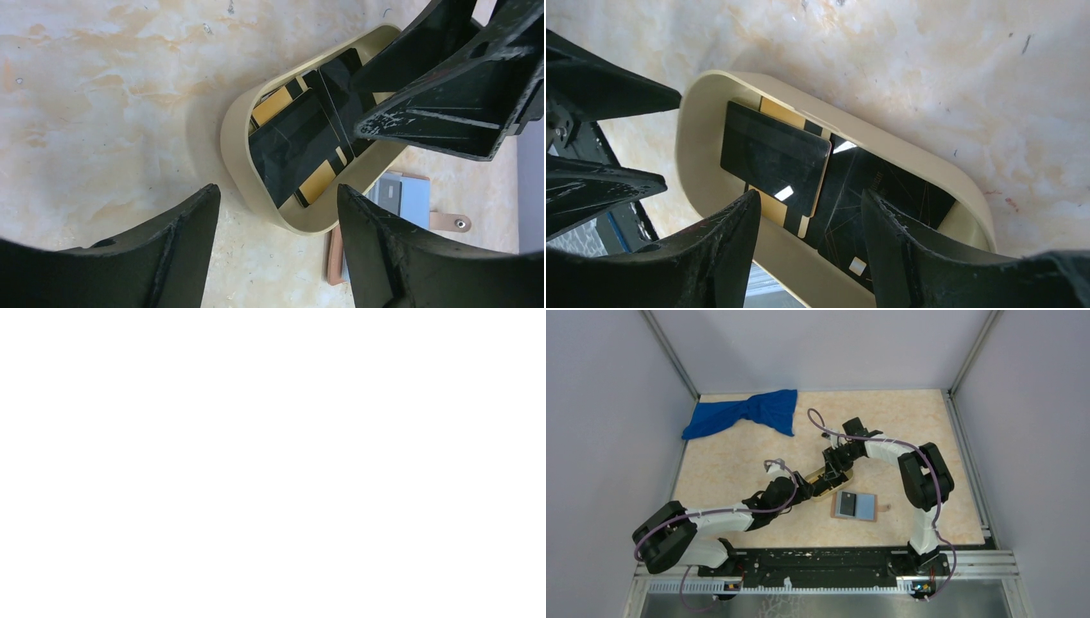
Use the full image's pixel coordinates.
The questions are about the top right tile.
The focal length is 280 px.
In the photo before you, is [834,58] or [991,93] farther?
[834,58]

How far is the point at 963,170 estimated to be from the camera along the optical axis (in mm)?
140

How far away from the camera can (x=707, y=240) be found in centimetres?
7.9

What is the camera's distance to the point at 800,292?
0.520 feet

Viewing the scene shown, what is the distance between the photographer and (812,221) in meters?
0.182

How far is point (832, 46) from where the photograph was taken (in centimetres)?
16.0

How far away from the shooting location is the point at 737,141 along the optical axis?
19.8cm

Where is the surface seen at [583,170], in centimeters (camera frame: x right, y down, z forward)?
(-11.4, 0.7, 13.3)

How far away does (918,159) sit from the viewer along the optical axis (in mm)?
122

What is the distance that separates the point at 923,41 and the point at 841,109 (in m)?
0.056

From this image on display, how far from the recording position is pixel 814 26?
0.537 ft

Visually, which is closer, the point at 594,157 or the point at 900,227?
the point at 900,227

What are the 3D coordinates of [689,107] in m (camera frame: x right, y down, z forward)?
(-0.082, -0.031, 0.175)

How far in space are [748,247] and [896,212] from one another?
0.208ft

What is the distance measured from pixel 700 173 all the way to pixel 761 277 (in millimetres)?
89

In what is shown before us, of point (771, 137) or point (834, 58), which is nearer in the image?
point (834, 58)

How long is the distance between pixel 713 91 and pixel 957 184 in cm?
14.9
